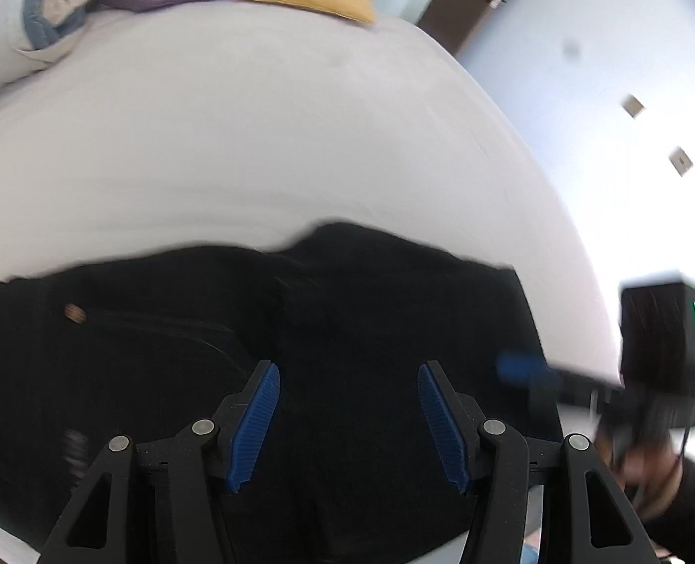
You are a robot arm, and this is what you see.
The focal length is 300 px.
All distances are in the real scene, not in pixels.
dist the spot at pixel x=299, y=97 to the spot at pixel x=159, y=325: 41.9 cm.
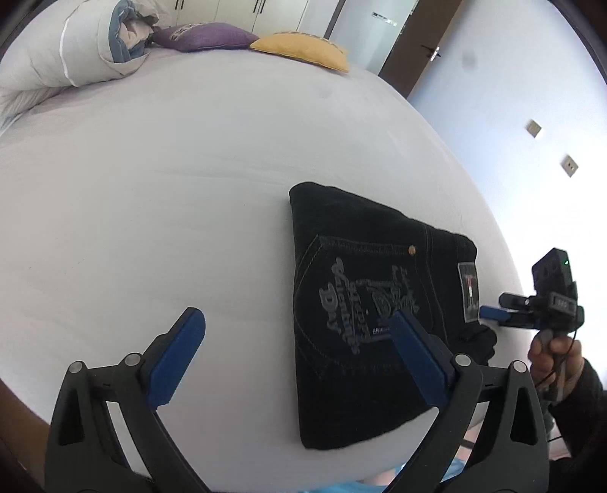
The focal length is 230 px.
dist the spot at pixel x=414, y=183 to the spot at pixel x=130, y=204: 47.4 cm.
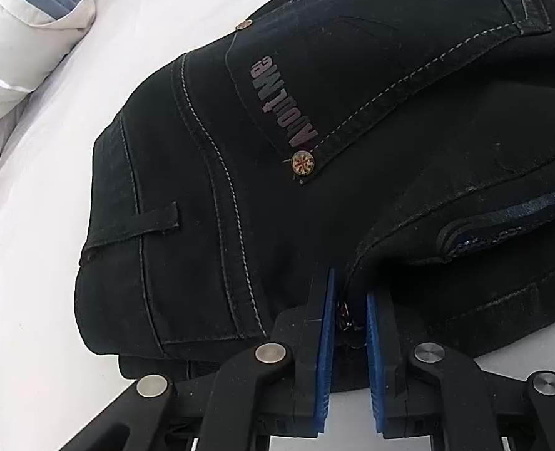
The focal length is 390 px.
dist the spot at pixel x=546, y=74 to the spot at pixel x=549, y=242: 7.4 cm.
